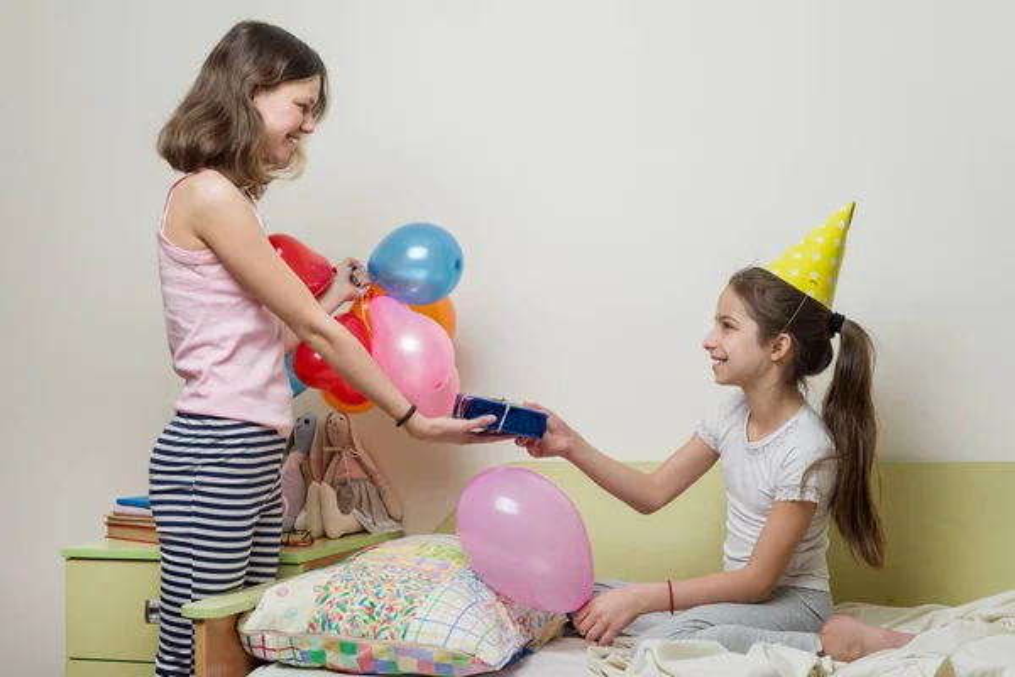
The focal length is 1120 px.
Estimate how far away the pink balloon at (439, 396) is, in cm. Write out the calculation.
Edges: (418, 411), (459, 378)
True size ≈ 9.0 cm
Size in the image = √((459 - 418)² + (411 - 378)²) = 53 px
Distance from the camera = focal length · true size / size in the image = 1120 · 9.0 / 53 = 190.2 cm
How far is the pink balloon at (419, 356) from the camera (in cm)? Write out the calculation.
Edges: (369, 305), (456, 395)
True size ≈ 21.2 cm
Size in the image = √((456 - 369)² + (395 - 305)²) = 125 px
Distance from the camera = focal length · true size / size in the image = 1120 · 21.2 / 125 = 190.0 cm
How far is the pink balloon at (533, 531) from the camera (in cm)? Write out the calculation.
Edges: (522, 466), (523, 606)
True size ≈ 20.8 cm
Size in the image = √((523 - 522)² + (606 - 466)²) = 140 px
Distance from the camera = focal length · true size / size in the image = 1120 · 20.8 / 140 = 166.4 cm
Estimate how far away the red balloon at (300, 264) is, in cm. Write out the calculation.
Edges: (270, 234), (322, 296)
True size ≈ 14.1 cm
Size in the image = √((322 - 270)² + (296 - 234)²) = 81 px
Distance from the camera = focal length · true size / size in the image = 1120 · 14.1 / 81 = 195.0 cm
